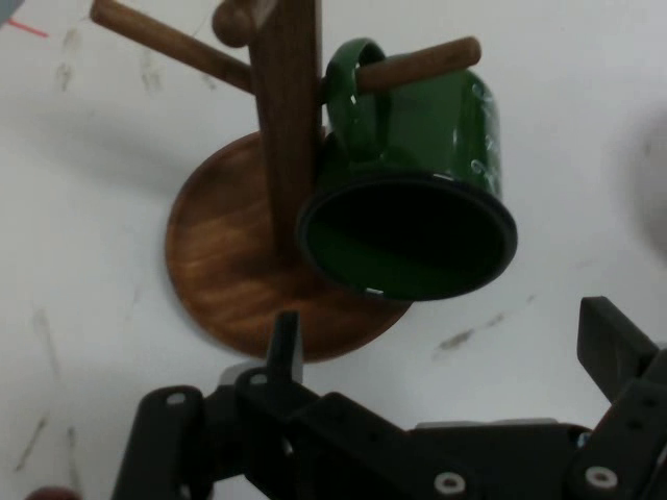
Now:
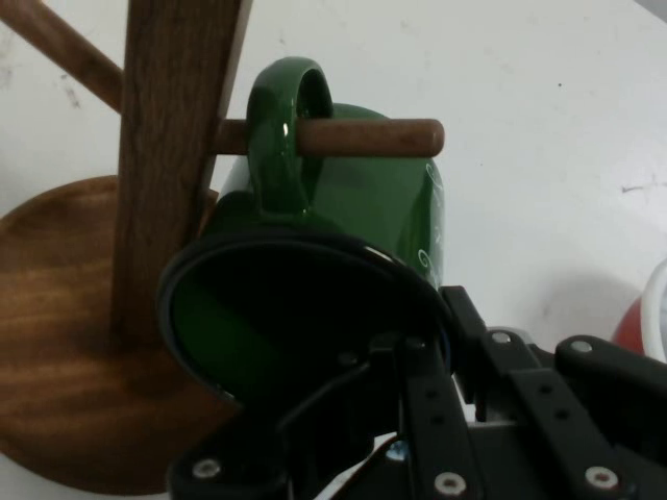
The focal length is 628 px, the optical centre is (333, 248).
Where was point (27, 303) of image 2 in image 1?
[215, 243]
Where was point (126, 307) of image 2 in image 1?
[284, 232]
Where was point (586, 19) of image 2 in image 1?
out of view
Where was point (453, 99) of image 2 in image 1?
out of view
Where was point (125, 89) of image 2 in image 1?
[254, 79]
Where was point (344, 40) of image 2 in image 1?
out of view
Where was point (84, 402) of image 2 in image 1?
[272, 304]
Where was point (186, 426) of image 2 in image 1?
[346, 308]
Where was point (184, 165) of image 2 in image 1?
[303, 120]
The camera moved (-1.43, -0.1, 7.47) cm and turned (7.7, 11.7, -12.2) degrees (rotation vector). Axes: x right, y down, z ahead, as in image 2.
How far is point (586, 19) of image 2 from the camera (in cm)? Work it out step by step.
Match in image 1: out of view, so can't triangulate
Estimated depth: about 57.2 cm
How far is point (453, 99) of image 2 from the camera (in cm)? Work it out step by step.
Match in image 1: out of view, so can't triangulate
Estimated depth: about 44.9 cm
